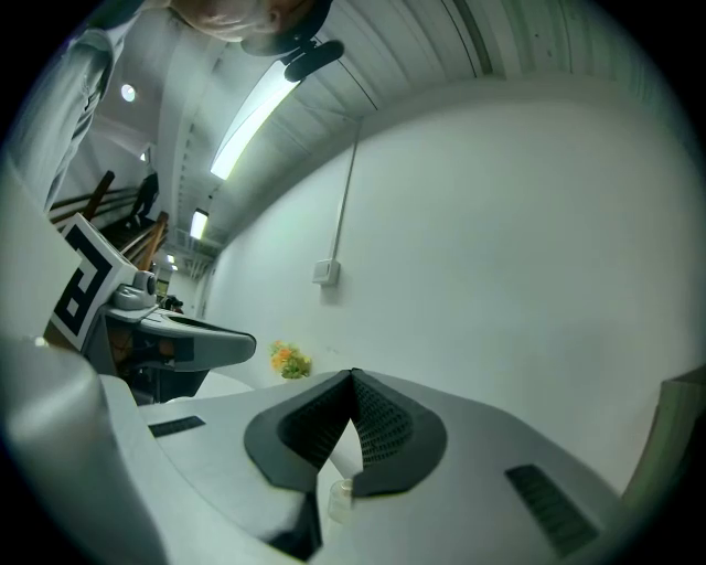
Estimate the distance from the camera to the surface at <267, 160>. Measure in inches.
56.4 inches
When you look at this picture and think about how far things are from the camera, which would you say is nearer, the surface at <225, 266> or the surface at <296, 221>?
the surface at <296, 221>
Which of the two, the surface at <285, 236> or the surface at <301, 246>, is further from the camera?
the surface at <285, 236>
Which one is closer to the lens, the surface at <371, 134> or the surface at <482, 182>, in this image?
the surface at <482, 182>
